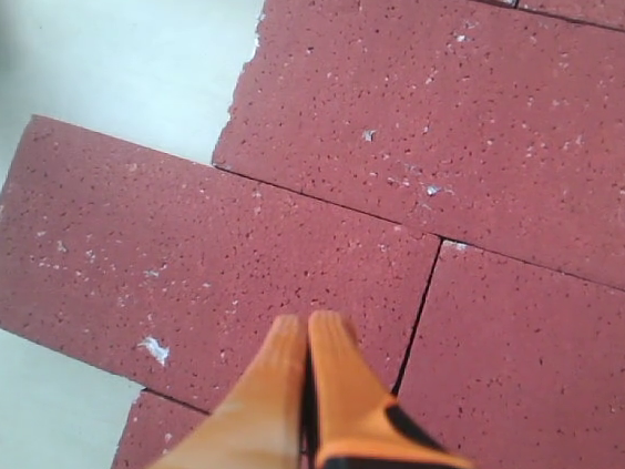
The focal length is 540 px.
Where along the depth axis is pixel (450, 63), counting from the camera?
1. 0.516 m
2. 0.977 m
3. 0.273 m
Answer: 3.
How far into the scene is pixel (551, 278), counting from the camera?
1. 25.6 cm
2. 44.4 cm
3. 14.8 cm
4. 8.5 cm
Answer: 1.
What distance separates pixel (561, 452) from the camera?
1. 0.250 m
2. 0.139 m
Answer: 1.
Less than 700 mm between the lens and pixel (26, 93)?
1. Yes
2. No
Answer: 1.
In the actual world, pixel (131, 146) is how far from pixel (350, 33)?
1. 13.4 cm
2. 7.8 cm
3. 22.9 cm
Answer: 1.
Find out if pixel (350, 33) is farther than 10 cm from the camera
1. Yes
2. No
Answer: 1.
